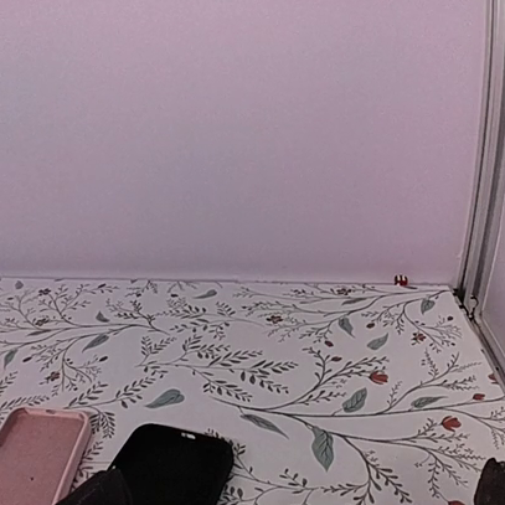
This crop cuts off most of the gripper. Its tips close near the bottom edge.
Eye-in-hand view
Seen from my wrist camera, is the pink case located at 15,474 above or below my line, and how far? Measure in cm.

13.2 cm down

Which direction, left or right, aligns the end effector with the black phone located at 169,488?

Left

Need to know: does aligning with the pink case located at 15,474 require a leftward move of the jaws?

Yes

How far forward of the tool tip is the black phone located at 169,488, along the tool axis? Measure in cm.

Approx. 9.6 cm

how far forward along the tool axis is the pink case located at 15,474 relative to the finger tips
Measure in cm.

Approx. 8.9 cm

